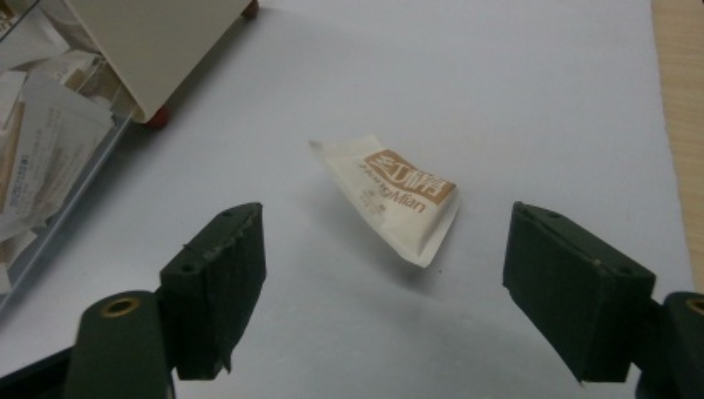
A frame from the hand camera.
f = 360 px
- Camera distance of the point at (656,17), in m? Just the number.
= 0.247
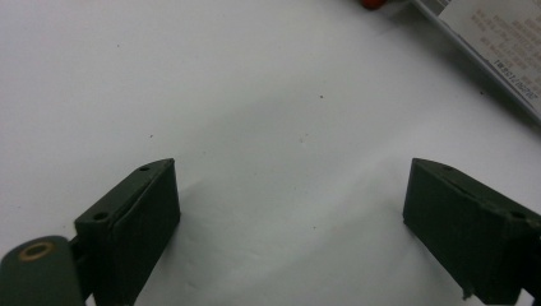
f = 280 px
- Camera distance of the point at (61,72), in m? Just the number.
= 0.140
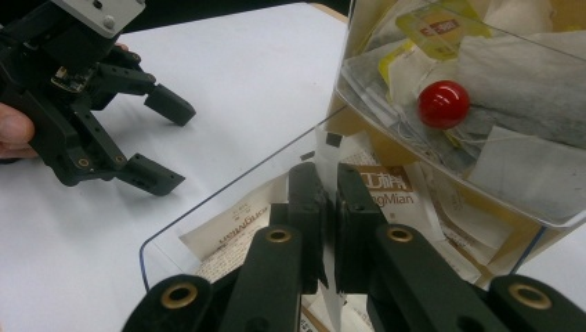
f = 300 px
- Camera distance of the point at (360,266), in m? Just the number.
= 0.079
